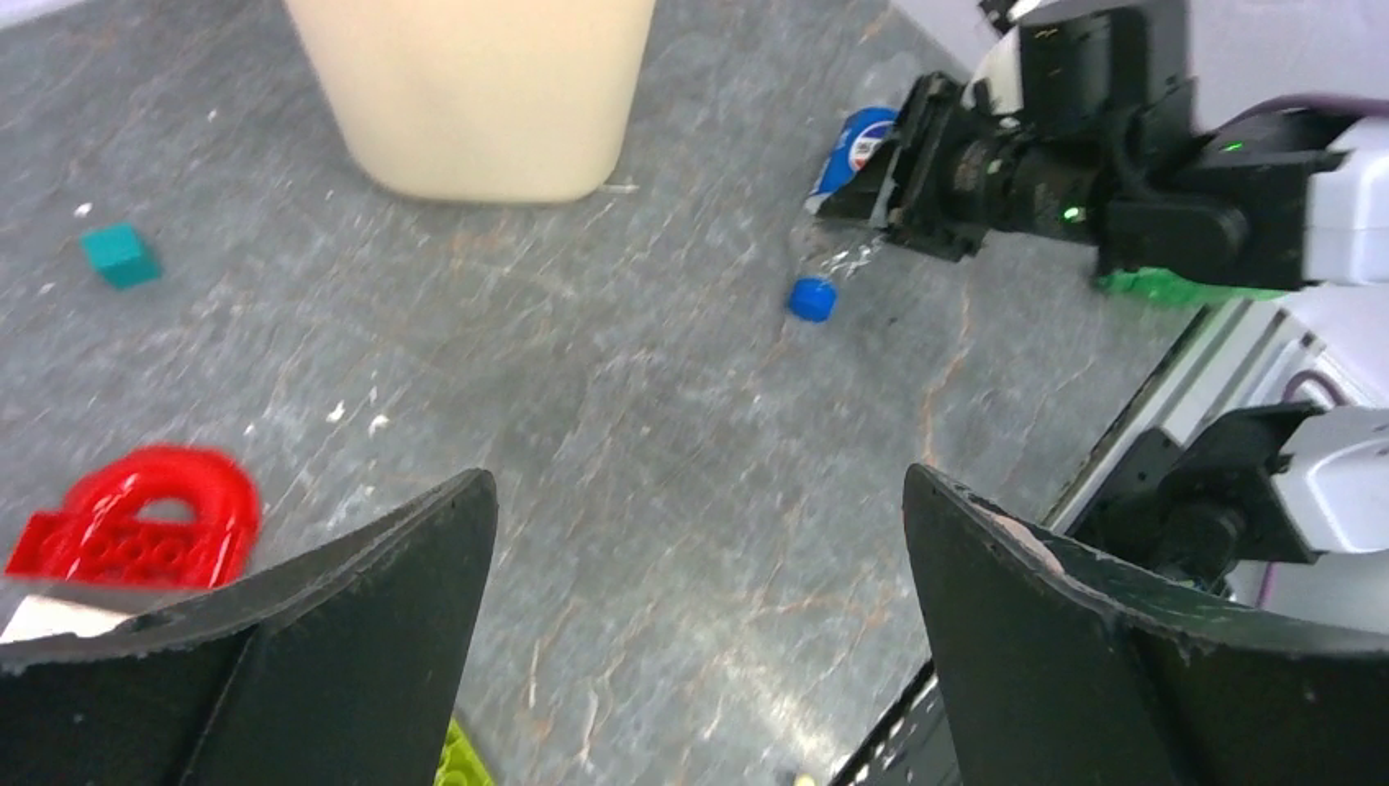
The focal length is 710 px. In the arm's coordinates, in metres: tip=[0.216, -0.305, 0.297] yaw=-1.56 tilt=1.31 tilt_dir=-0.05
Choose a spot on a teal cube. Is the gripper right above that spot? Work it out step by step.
Teal cube: at (118, 252)
Where the gripper would land: (601, 627)
Gap right in the image ~ -0.284 m
Gap up in the image ~ 0.194 m
Image right, in the arm's axes = (cos(yaw), sin(yaw)) = (cos(-1.56), sin(-1.56)) = (0.011, -1.000)
Image up, in the arm's axes = (-sin(yaw), cos(yaw)) = (1.000, 0.011)
Move = gap right * image right + gap up * image up = -0.284 * (0.011, -1.000) + 0.194 * (1.000, 0.011) = (0.191, 0.286) m
Target = tip + move = (0.216, -0.305) + (0.191, 0.286) = (0.407, -0.019) m
Distance to move = sqrt(0.191**2 + 0.286**2) = 0.344 m
Lined up (within 0.02 m)? 0.344 >= 0.02, so no
